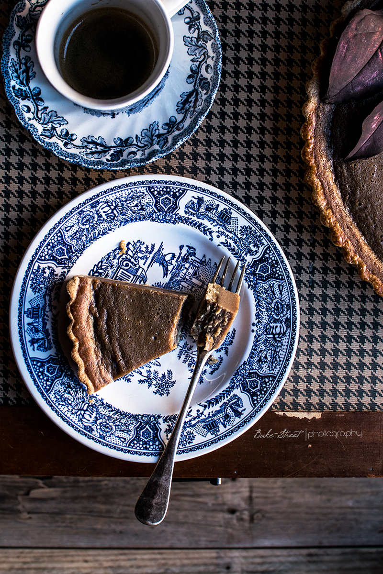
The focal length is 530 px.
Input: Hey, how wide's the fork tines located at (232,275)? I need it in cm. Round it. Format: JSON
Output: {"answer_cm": 2}
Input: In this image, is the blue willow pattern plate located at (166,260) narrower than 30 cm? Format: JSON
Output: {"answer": true}
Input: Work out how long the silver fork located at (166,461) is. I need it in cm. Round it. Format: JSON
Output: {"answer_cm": 18}
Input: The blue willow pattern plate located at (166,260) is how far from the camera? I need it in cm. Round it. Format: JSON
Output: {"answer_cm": 36}
